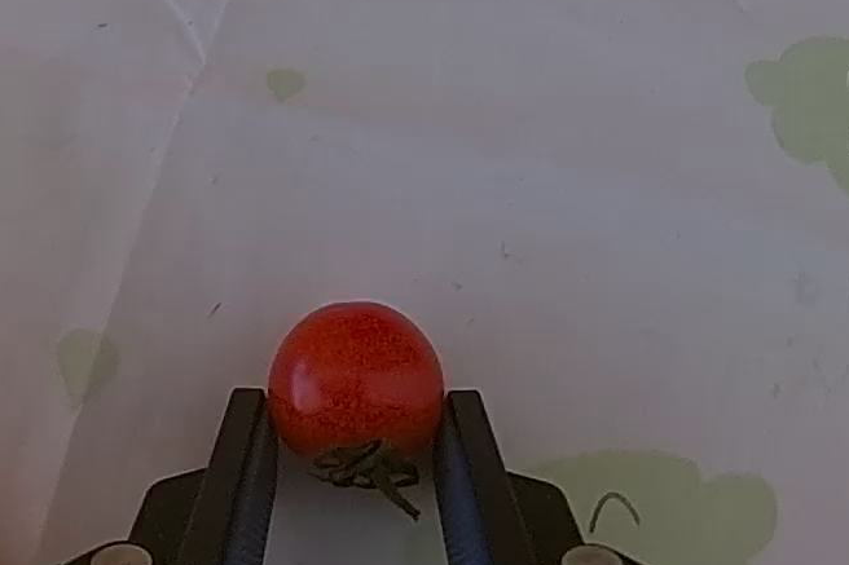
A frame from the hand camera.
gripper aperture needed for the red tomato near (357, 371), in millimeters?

Roughly 25 millimeters.

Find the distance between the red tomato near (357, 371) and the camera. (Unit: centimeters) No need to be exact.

I'd estimate 11 centimeters.

